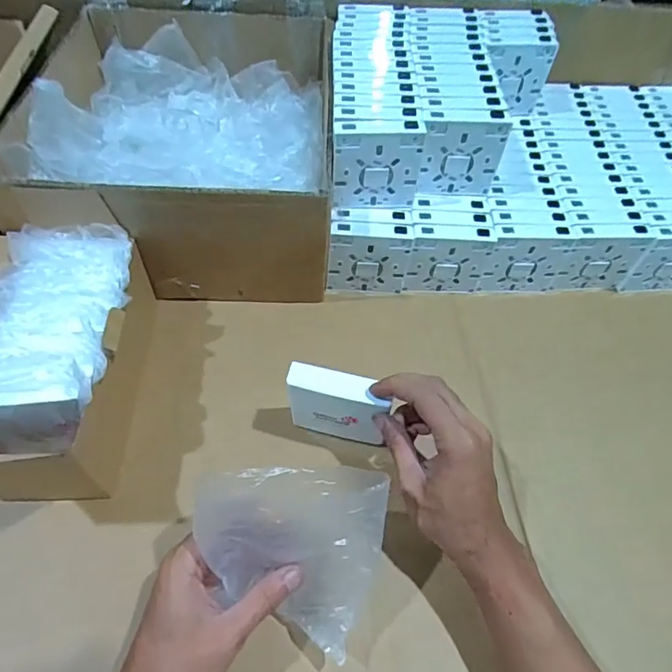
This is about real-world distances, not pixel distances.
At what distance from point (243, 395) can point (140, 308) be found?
0.160 m

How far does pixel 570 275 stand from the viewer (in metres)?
0.567

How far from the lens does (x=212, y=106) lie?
647 millimetres

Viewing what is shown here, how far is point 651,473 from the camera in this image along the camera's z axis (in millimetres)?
451

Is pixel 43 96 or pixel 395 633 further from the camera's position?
pixel 43 96

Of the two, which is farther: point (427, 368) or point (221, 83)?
point (221, 83)

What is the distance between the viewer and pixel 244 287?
1.746 feet

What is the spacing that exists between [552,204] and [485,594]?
0.409 metres

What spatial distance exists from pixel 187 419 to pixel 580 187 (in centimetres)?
49.6

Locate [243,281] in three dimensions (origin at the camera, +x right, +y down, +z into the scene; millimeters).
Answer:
(-99, -58, 526)

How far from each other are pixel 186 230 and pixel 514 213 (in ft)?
1.124

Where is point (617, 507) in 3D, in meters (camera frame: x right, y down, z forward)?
(0.255, 0.156, 0.446)

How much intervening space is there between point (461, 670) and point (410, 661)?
0.123ft

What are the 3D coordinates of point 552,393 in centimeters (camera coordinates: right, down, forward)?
(22.7, 6.0, 51.6)

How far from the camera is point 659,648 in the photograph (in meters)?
0.394

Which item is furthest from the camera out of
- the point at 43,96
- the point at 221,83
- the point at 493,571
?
the point at 221,83

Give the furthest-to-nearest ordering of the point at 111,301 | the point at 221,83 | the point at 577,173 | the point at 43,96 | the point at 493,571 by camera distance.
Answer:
the point at 221,83
the point at 577,173
the point at 43,96
the point at 111,301
the point at 493,571

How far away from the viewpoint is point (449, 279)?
0.555 m

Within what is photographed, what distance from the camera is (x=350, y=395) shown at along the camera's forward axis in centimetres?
38.7

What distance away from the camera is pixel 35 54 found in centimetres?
50.6

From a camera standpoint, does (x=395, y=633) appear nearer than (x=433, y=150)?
Yes

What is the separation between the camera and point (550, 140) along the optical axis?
0.610 m

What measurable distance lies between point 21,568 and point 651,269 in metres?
0.681
